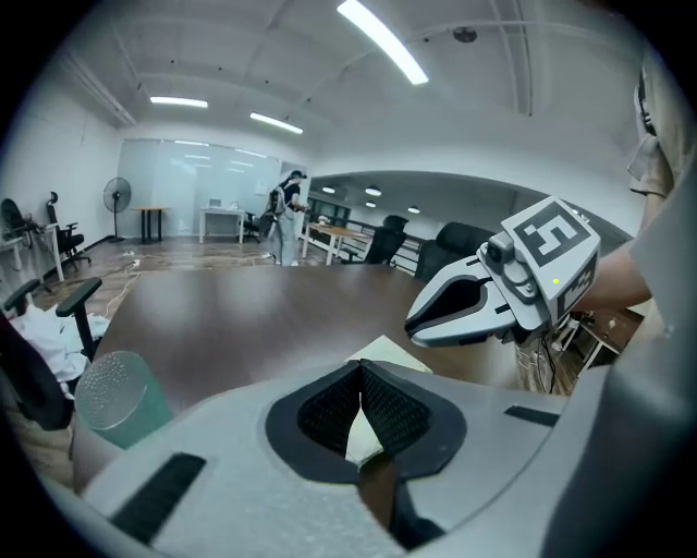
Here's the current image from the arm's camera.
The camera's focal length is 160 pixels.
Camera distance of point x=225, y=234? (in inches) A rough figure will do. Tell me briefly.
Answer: The range from the camera to point x=225, y=234 is 150 inches.
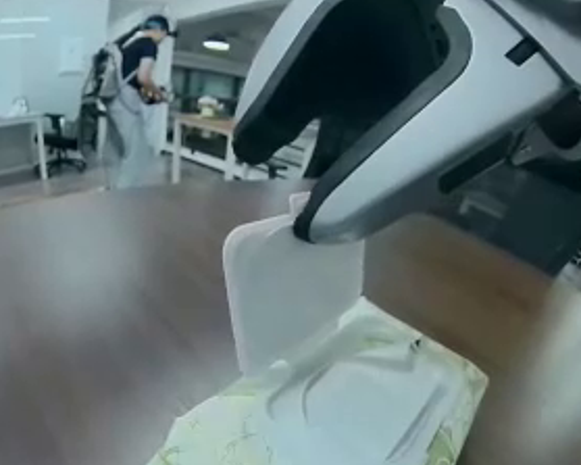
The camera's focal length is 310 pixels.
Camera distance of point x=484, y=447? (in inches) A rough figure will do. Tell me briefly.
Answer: The range from the camera to point x=484, y=447 is 7 inches.
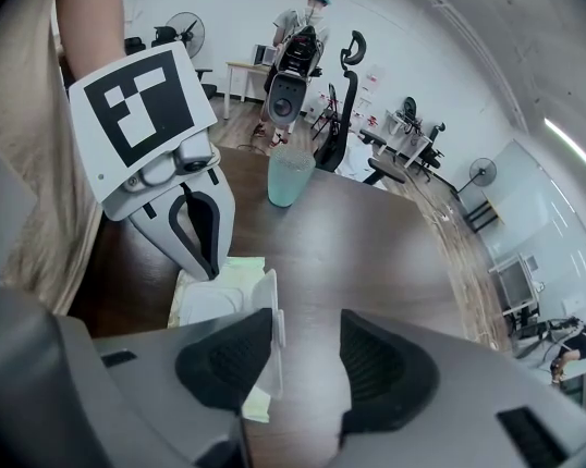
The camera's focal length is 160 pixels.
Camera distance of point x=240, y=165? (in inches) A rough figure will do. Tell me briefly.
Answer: The range from the camera to point x=240, y=165 is 14 inches.
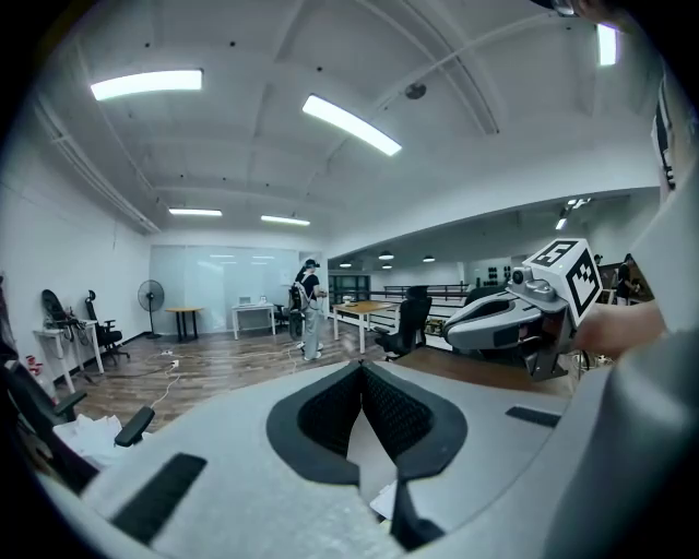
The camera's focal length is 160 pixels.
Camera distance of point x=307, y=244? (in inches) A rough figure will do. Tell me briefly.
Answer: The range from the camera to point x=307, y=244 is 212 inches.
